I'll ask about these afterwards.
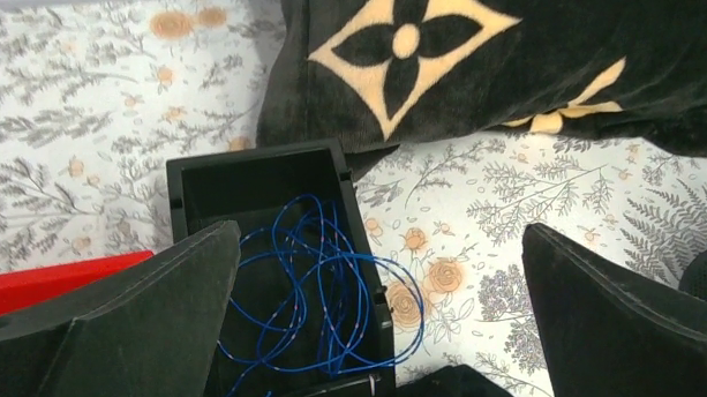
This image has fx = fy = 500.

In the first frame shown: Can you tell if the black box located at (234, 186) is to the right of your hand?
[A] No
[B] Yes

A

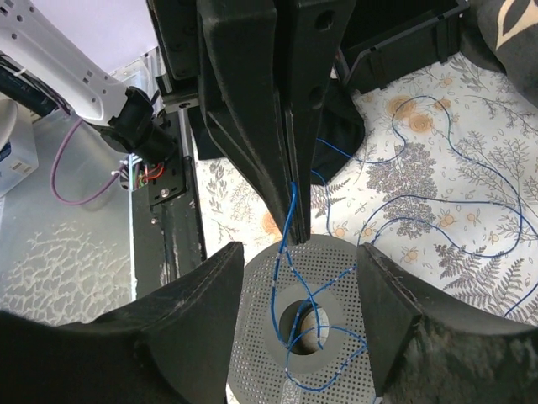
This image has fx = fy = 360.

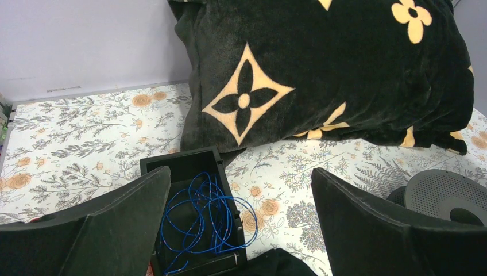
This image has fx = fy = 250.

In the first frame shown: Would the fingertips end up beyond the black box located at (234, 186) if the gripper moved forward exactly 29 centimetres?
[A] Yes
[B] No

A

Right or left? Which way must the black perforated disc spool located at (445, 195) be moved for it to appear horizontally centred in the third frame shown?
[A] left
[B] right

A

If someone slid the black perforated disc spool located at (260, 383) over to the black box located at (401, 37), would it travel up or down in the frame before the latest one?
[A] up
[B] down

A

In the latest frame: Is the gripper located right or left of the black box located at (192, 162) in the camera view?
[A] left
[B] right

B

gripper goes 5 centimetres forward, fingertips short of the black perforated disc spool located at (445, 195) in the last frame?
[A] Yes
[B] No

A

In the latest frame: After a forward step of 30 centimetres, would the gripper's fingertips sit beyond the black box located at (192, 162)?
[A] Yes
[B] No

A

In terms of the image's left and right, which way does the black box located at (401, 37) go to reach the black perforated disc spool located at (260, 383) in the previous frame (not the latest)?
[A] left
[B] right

A

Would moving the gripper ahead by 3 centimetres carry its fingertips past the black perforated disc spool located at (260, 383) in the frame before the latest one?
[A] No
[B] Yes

B

